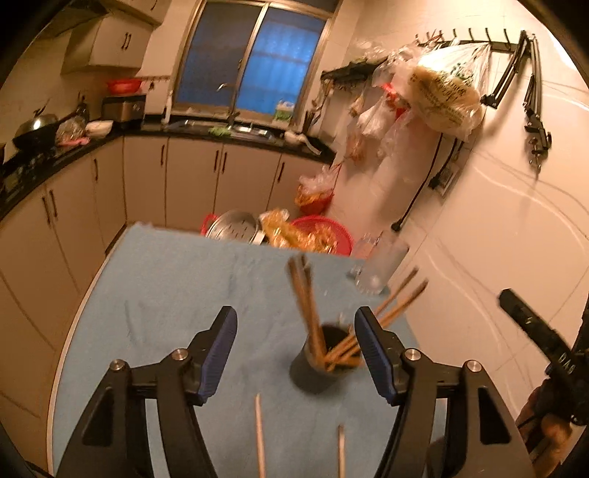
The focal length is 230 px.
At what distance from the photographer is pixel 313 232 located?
1026 millimetres

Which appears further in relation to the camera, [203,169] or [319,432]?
[203,169]

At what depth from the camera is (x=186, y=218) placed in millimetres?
1502

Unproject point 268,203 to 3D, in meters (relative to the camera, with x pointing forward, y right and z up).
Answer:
(1.532, -0.179, 0.336)

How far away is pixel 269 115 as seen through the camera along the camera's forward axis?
1.686 m

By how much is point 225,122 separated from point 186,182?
623 millimetres

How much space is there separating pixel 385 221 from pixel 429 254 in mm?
270

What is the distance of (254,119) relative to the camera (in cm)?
165.9

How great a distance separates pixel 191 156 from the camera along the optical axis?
122.1 cm

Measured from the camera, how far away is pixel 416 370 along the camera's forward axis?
2.56 inches

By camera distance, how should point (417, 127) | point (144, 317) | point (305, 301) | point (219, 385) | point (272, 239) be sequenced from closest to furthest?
1. point (305, 301)
2. point (219, 385)
3. point (144, 317)
4. point (417, 127)
5. point (272, 239)

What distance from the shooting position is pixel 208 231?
87.0 centimetres

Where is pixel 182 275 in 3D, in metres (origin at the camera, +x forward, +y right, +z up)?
(0.414, -0.224, -0.046)

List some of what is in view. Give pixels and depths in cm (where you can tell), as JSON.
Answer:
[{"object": "dark cup", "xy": [318, 362], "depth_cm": 26.1}, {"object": "glass", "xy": [381, 263]}, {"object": "blue-clothed table", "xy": [166, 279], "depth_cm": 39.1}]

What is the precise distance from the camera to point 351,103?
1162 mm

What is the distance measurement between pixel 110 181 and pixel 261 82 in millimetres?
1415

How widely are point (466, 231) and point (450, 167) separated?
0.200 meters

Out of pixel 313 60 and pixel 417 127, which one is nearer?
pixel 417 127
